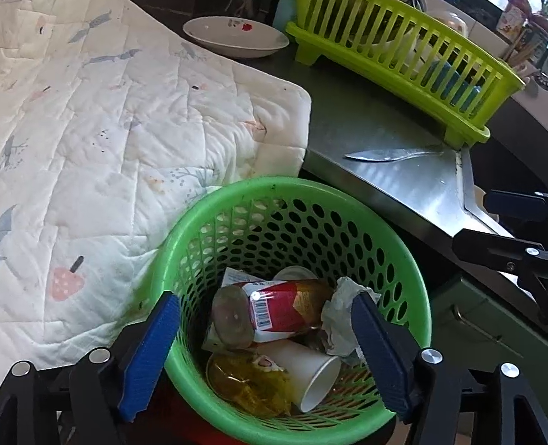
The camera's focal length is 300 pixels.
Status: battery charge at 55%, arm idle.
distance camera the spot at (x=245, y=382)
approximately 268 mm
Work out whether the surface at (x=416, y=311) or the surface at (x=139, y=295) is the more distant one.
the surface at (x=416, y=311)
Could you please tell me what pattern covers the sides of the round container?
Rows of small holes
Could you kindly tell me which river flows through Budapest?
The Danube
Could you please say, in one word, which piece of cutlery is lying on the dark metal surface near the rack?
Knife
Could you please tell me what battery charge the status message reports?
The battery charge is 55%.
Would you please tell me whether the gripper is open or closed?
The gripper is open.
